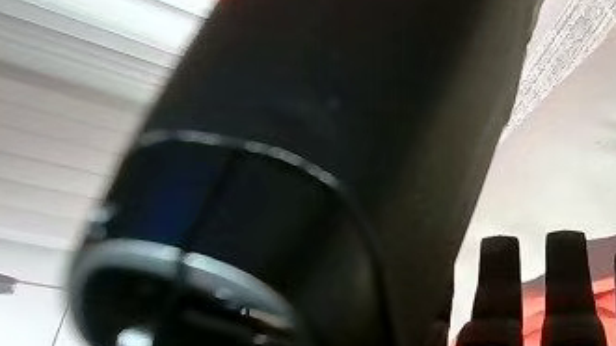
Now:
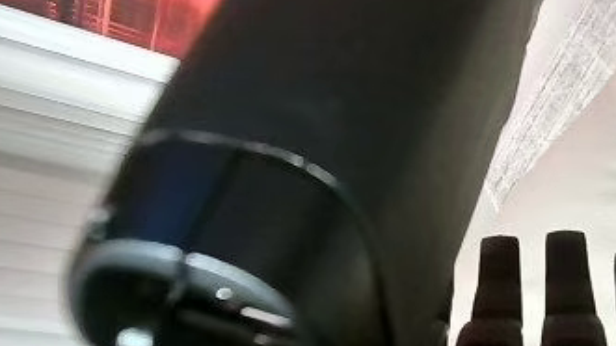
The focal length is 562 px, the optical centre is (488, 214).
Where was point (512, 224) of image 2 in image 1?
[507, 168]
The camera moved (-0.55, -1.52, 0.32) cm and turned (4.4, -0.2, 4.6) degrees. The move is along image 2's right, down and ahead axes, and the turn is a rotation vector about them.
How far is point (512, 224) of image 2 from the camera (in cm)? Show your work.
Match in image 1: (507, 168)
Lens distortion: small
Without the rotation = (507, 168) rotated by (-4.4, 0.2, -4.6) degrees = (507, 210)
Shift in y = 210 - 224 = -14 px
Pixels from centre = 210 - 214 = -4 px
Depth = (focal length * move down - pixels from centre * move ahead) / shift = (562 * (-1.52) - (-4) * 0.32) / (-14) = (-854.24 - (-1.28)) / (-14) = -852.96 / (-14) = 60.9 cm
